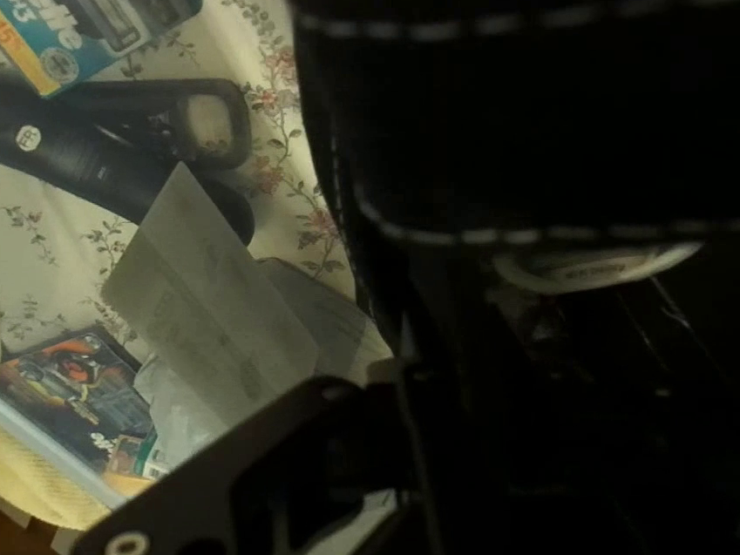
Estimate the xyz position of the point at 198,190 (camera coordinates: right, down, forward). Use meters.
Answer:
(-0.090, -0.046, 0.329)

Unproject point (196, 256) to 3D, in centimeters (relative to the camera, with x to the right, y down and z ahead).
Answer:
(-8.6, -1.0, 31.2)

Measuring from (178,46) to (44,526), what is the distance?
0.552 metres

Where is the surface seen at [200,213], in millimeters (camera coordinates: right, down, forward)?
(-88, -33, 325)

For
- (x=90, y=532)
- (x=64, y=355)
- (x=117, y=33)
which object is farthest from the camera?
(x=64, y=355)

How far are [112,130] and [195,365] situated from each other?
0.612 feet

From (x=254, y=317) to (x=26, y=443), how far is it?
150mm

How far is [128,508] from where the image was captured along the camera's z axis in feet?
0.292

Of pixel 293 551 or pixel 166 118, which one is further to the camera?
pixel 166 118

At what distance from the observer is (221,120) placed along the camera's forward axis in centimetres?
40.6

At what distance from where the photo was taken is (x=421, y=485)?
90 millimetres

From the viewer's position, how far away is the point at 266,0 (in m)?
0.370

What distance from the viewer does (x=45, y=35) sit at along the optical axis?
1.119 feet

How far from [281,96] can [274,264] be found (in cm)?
13.6

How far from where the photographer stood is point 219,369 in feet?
1.009

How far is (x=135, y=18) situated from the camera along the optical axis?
1.114 ft

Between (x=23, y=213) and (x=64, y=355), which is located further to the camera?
(x=64, y=355)

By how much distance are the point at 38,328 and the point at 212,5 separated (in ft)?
1.070

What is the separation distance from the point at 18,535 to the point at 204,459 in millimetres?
672

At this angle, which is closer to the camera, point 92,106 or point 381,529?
point 381,529

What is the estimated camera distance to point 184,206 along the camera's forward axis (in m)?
0.314

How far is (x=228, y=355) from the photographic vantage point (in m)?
0.317

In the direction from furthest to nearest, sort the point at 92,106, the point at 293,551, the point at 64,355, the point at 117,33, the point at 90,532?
the point at 64,355, the point at 92,106, the point at 117,33, the point at 293,551, the point at 90,532
